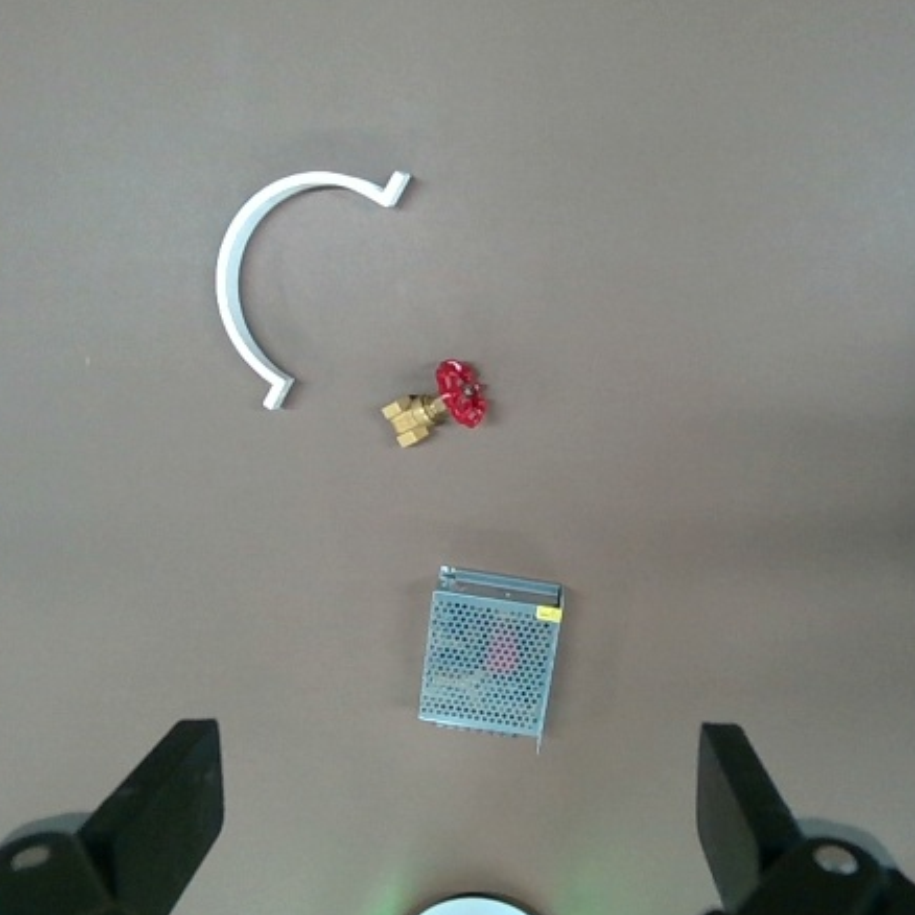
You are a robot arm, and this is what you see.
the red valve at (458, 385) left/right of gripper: left
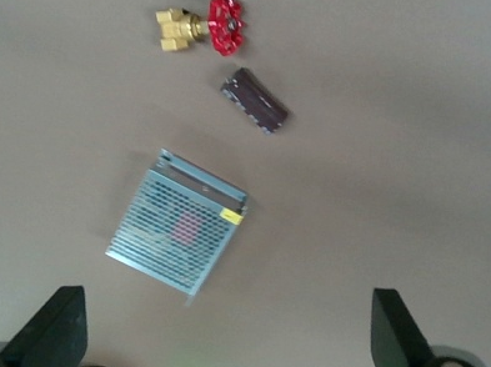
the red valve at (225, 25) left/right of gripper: left
